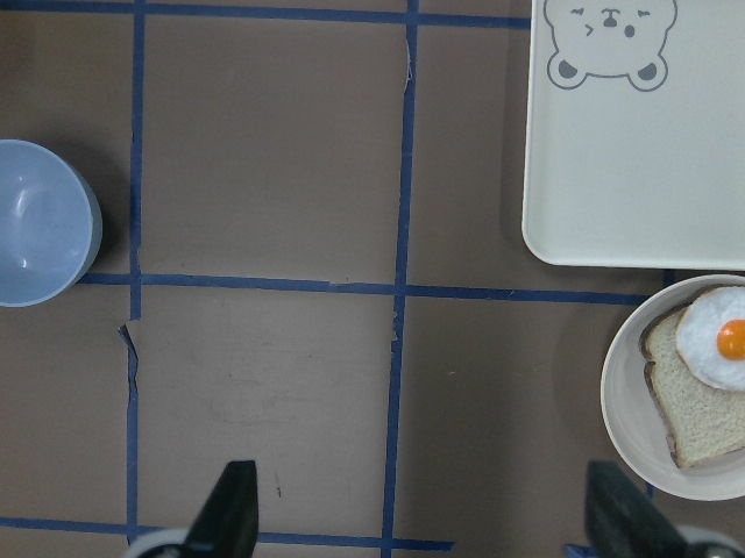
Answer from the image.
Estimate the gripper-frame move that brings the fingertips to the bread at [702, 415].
right 27.3 centimetres, down 9.6 centimetres, forward 30.6 centimetres
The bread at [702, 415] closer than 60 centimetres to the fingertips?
yes
